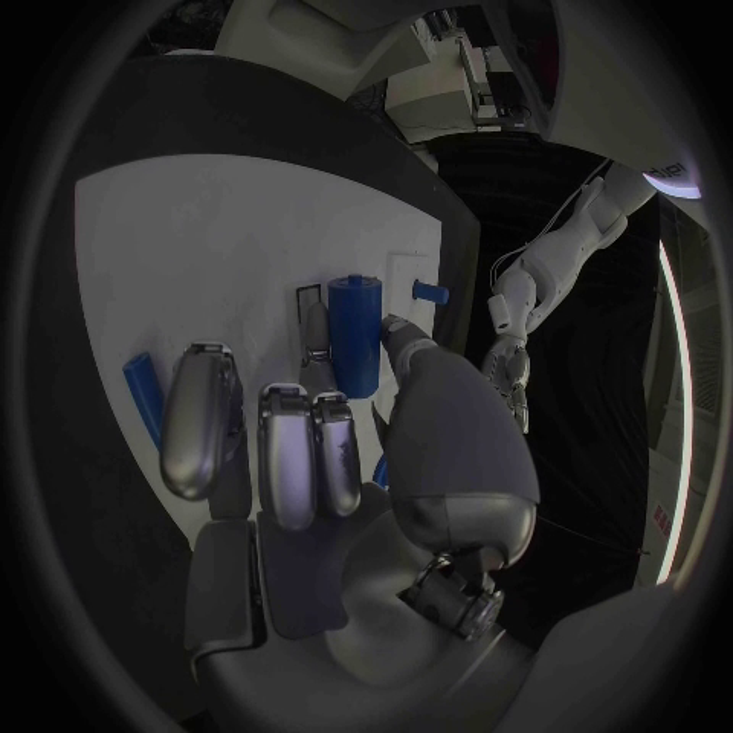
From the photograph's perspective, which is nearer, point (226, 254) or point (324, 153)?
point (226, 254)

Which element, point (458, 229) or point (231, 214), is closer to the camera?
point (231, 214)

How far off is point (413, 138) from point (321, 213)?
1.609 m

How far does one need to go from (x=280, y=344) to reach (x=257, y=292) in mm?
34

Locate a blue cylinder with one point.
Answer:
(355, 341)

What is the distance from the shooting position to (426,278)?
27.8 cm

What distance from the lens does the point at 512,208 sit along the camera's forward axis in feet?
2.814

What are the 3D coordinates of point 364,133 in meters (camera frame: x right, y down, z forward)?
(0.003, -0.174, 0.146)

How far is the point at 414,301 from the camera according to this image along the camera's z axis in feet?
0.856

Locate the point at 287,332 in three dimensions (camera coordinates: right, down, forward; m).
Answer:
(-0.052, -0.019, 0.141)

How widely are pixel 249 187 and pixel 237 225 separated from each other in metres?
0.021

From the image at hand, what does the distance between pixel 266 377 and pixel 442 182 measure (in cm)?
35.2

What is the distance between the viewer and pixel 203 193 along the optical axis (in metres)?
0.077

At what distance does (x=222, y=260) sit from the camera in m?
0.096

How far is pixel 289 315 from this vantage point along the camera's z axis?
13.8cm

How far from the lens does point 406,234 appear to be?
22.4 cm

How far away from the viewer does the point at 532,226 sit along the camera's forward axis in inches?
32.32
